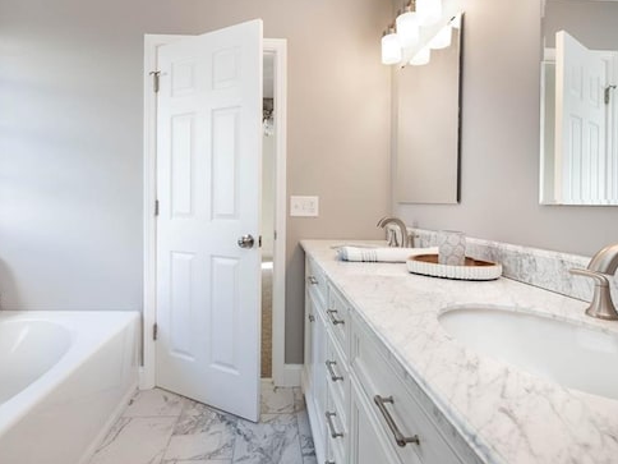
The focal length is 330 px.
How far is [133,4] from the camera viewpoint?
1.88m

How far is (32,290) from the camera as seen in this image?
6.18ft

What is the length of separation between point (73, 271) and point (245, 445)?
4.65ft

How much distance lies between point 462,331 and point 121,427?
167cm

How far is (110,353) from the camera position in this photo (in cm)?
161

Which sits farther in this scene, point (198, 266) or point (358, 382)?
point (198, 266)

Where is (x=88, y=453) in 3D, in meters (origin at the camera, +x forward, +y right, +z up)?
(1.36, -0.95, -0.94)

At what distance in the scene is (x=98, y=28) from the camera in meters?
1.86

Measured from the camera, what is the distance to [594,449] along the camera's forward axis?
1.08 ft

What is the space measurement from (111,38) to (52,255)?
1.35 metres

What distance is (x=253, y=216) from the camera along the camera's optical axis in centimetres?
166

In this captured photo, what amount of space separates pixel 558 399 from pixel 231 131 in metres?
1.63

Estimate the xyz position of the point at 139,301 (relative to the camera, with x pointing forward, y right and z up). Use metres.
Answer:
(1.95, -1.04, -0.42)

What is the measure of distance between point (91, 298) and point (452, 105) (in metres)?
2.21

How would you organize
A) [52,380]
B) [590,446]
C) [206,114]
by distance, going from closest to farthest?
[590,446] < [52,380] < [206,114]

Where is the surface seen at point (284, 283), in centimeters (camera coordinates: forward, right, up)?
(202, -16, -31)

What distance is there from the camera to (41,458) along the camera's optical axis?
41.9 inches

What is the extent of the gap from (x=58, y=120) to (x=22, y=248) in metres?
0.80

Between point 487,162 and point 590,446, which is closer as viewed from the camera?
point 590,446

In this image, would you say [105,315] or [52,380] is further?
[105,315]

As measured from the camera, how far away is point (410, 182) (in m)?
1.82

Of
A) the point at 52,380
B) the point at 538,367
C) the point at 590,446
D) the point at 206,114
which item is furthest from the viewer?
the point at 206,114

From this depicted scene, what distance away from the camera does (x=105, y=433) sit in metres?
1.51
